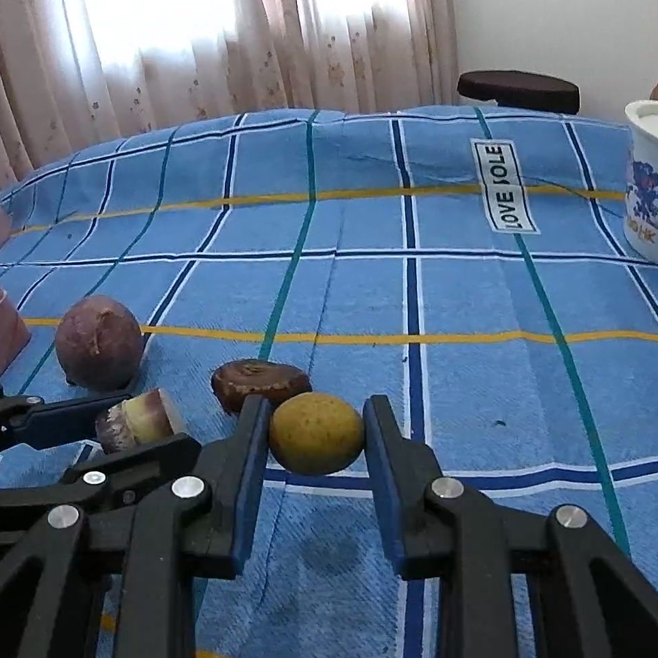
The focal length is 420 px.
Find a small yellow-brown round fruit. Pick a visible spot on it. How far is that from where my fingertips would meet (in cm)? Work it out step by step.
Where the fingertips would meet: pixel (315, 415), depth ≈ 12.9 cm
Small yellow-brown round fruit: pixel (317, 434), depth ≈ 10.8 cm
Forward = object depth - fingertip depth = 10.8 - 12.9 = -2.1 cm
Right of the fingertips ≈ 0.0 cm
Down from the fingertips ≈ -0.1 cm
Straight-line distance = sqrt(forward^2 + right^2 + down^2) = sqrt((-2.1)^2 + 0.0^2 + (-0.1)^2) = 2.1 cm
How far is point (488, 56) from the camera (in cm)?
194.8
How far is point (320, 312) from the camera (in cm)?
23.0
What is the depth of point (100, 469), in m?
0.11
